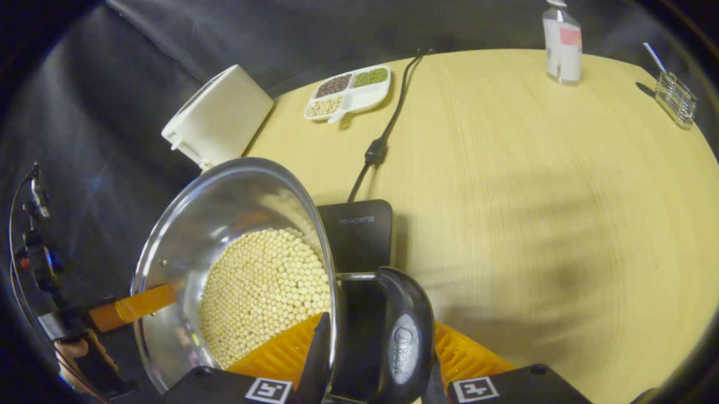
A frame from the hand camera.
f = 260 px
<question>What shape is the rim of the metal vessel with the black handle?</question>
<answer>Its rim is round.</answer>
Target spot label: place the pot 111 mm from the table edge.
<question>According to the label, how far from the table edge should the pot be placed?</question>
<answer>111 mm</answer>
<question>Find the distance between the pot located at column 218, row 202 and the camera. Give it in cm. Leave out the unit.</question>
<answer>22.5</answer>
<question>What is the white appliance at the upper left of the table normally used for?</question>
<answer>Toasting bread</answer>
<question>What's the distance from my viewpoint to pixel column 254, row 317? Give it in cm. Leave out the unit.</question>
<answer>18.4</answer>
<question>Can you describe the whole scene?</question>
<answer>A gripper with orange fingers is at a light wooden table, close to a shiny metal pot holding many small pale round beads or beans. Behind it are a white toaster-like appliance, a divided white dish and a power cord, with a clear bottle and a small wire rack farther to the right. Dark fabric fills the background.</answer>
<question>Order pixel column 559, row 168 and pixel column 500, row 72 by distance to the camera: which is closest?</question>
<answer>pixel column 559, row 168</answer>
